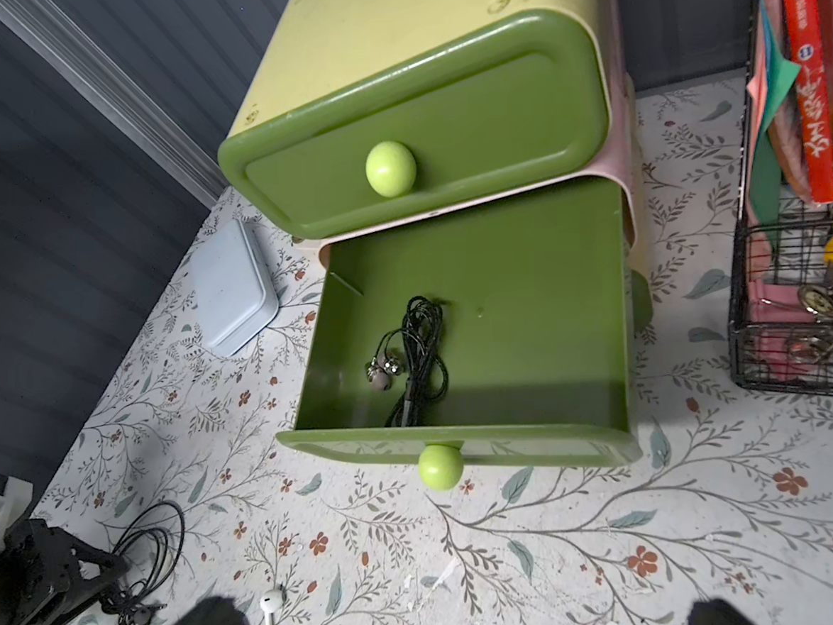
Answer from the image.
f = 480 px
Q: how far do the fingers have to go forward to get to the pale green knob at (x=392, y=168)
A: Around 166 millimetres.
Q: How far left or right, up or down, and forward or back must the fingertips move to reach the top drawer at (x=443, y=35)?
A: 12 millimetres to the left, then 108 millimetres up, then 162 millimetres forward.
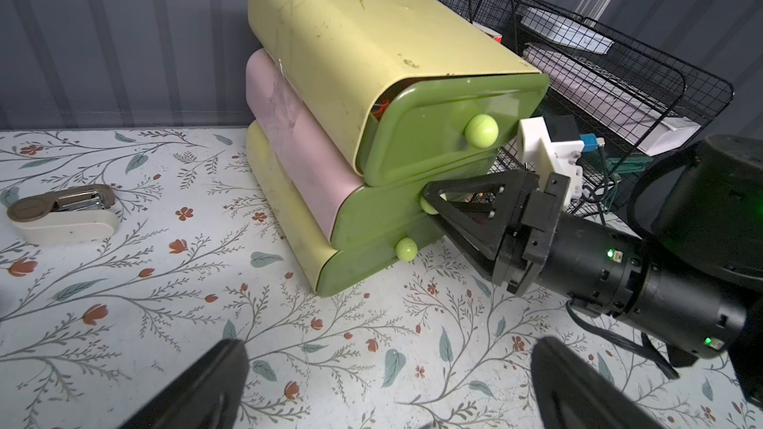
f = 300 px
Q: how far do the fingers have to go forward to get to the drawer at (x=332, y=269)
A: Around 139 millimetres.
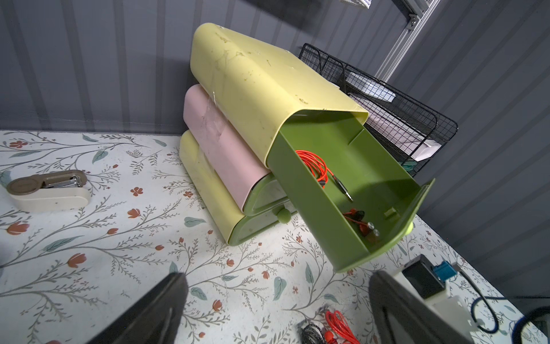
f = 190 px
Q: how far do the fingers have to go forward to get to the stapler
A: Around 135 millimetres.
